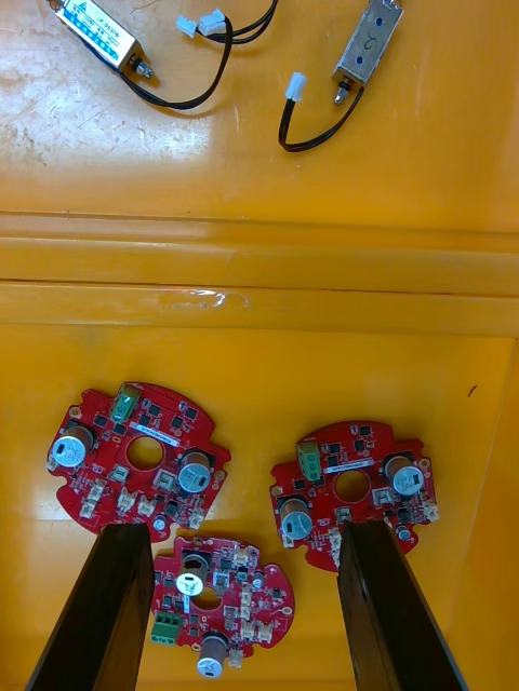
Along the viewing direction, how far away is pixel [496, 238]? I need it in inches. 8.0
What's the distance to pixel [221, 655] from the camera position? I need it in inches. 10.0
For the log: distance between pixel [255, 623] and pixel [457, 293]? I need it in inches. 9.0
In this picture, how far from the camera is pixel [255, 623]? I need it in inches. 10.1
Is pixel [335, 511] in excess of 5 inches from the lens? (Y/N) Y
